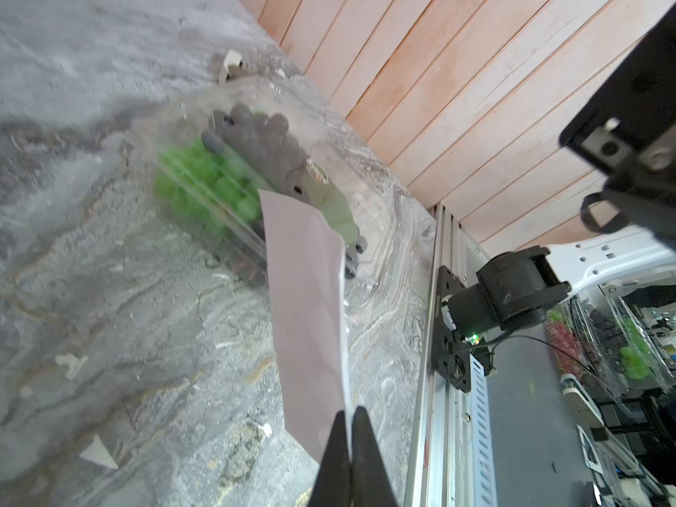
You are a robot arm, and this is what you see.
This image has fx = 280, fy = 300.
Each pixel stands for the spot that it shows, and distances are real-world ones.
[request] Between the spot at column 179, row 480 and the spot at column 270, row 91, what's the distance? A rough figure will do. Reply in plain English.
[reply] Straight-line distance, the spot at column 179, row 480 to the spot at column 270, row 91: 17in.
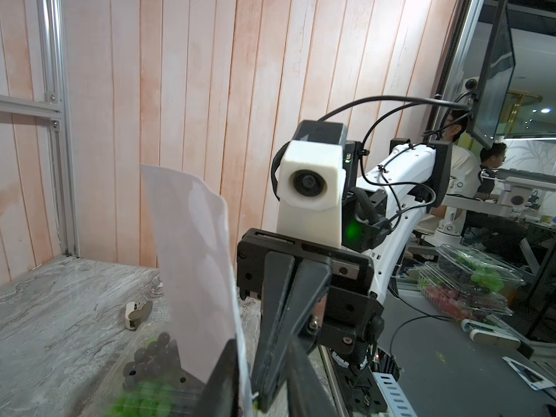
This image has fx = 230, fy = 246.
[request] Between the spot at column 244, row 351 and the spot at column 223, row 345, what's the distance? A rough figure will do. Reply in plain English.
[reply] Straight-line distance, the spot at column 244, row 351 to the spot at column 223, row 345: 1in.
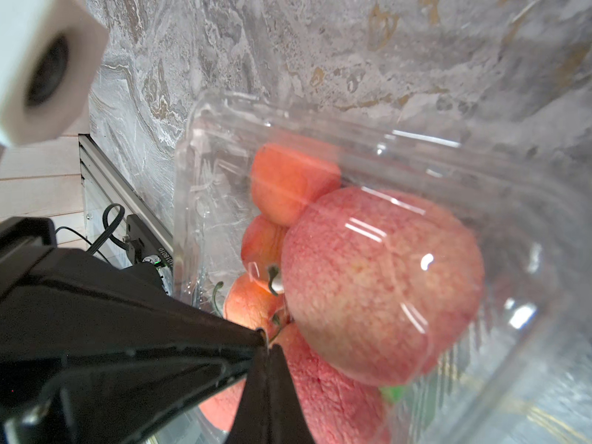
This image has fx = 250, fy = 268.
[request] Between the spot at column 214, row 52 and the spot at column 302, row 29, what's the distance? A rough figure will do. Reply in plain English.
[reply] Straight-line distance, the spot at column 214, row 52 to the spot at column 302, row 29: 3in.
